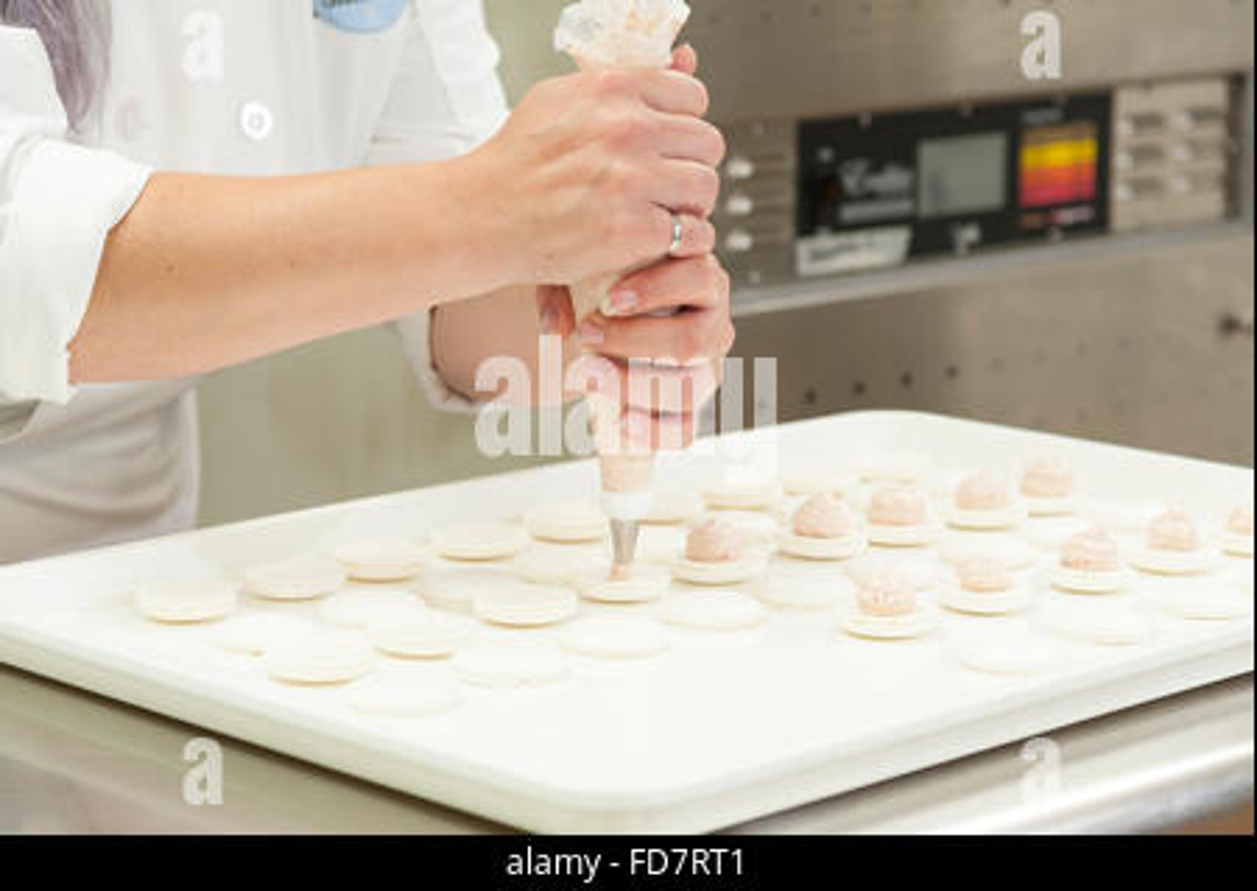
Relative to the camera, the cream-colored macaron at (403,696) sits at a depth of 3.8 ft.
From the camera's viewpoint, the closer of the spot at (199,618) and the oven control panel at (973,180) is the spot at (199,618).
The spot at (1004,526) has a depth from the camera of 4.7 ft.
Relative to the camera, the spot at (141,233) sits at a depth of 4.2 ft.
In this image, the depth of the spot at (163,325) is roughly 4.3 ft.
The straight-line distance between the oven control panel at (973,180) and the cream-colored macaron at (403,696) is 3.9 ft.
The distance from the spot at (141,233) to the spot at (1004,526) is 1.4 ft.
